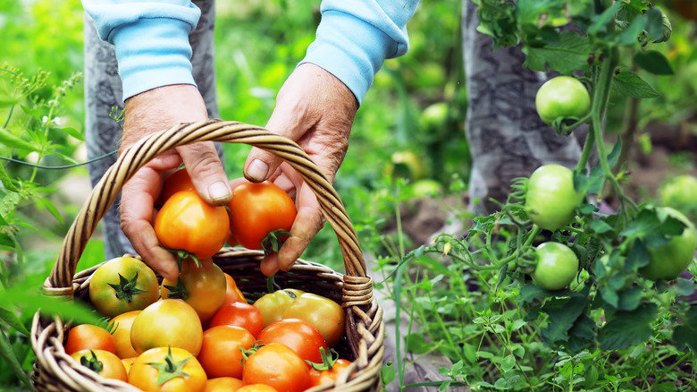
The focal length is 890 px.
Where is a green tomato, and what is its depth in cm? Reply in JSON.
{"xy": [551, 197], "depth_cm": 78.3}
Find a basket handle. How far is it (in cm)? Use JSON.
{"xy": [194, 136], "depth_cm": 83.7}
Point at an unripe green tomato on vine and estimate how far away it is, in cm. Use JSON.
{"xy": [562, 98], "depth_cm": 78.8}
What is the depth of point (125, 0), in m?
1.004
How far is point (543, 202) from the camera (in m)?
0.787
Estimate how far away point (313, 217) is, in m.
0.960
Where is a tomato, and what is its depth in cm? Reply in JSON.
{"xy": [191, 225], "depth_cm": 86.2}
